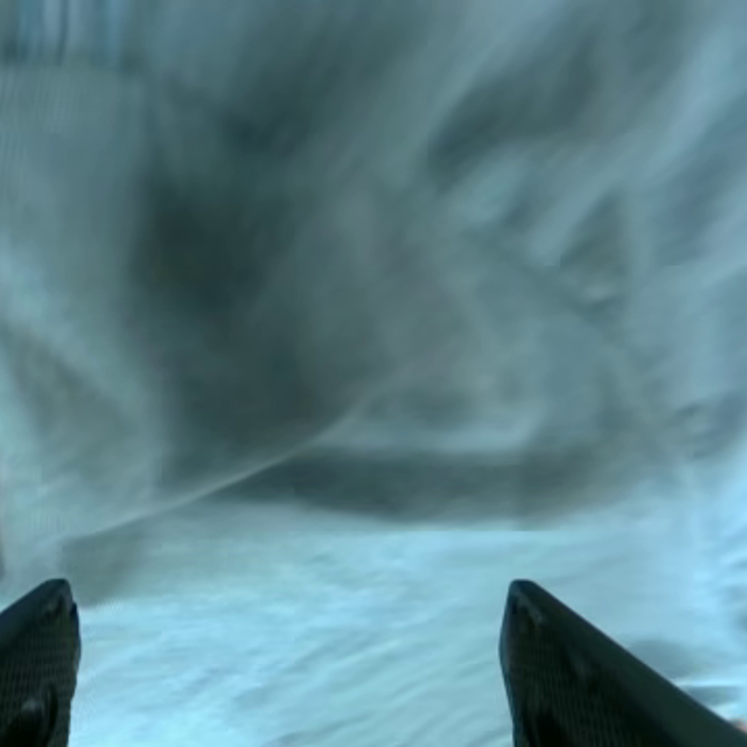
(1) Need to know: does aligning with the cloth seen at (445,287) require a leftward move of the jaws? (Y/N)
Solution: N
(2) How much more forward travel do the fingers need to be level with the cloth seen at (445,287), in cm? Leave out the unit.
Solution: 1.3
